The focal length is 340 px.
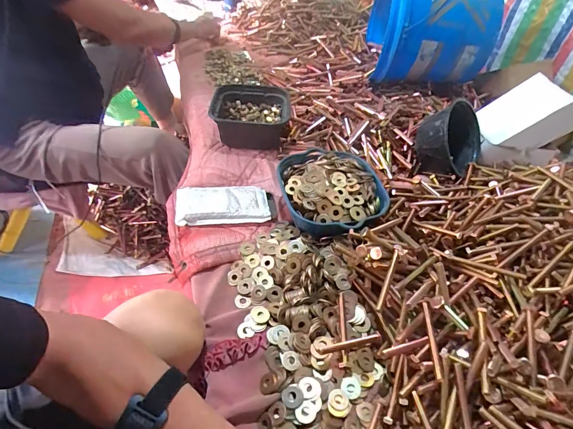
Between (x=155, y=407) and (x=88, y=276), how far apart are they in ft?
2.869

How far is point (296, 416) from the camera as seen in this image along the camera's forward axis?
0.406 m

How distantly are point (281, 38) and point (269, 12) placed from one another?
0.201 m

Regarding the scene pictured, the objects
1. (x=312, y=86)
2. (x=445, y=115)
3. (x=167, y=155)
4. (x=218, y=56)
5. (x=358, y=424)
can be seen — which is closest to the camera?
(x=358, y=424)

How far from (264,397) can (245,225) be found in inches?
10.95

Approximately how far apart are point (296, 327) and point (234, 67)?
78.7cm

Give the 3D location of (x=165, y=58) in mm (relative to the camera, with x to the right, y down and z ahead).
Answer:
(-617, -796, 1757)

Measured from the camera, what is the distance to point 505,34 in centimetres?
105.1

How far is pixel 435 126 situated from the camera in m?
0.718

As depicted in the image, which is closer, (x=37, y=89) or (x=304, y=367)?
(x=304, y=367)

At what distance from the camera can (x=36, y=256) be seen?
101.7cm

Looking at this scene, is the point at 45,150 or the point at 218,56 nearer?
the point at 45,150

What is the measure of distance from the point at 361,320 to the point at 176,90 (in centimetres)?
192.6

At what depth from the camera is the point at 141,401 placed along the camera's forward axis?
30.2 cm

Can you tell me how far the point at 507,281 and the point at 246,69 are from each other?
33.08 inches

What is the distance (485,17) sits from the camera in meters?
0.805

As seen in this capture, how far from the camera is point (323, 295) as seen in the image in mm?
511

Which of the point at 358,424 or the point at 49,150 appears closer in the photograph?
the point at 358,424

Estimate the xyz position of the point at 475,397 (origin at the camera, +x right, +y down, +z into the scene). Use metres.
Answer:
(0.217, 0.210, 0.393)

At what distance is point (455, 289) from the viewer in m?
0.495

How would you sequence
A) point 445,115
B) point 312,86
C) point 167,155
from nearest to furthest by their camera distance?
1. point 445,115
2. point 167,155
3. point 312,86

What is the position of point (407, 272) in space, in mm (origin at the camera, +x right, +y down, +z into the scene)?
(176, 85, 502)

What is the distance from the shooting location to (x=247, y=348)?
45.7cm
